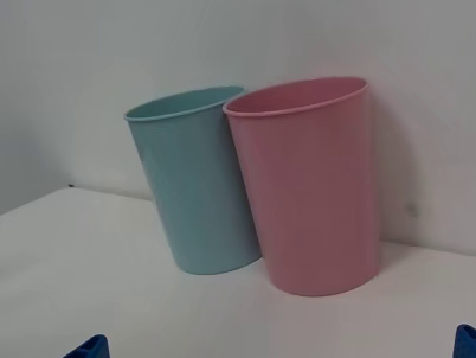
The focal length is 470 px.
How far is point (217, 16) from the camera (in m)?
0.634
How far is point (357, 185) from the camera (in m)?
0.497
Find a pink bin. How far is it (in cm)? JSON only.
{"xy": [307, 167], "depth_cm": 47.2}
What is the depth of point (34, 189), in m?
1.281
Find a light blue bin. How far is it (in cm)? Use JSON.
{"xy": [190, 162], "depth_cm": 55.9}
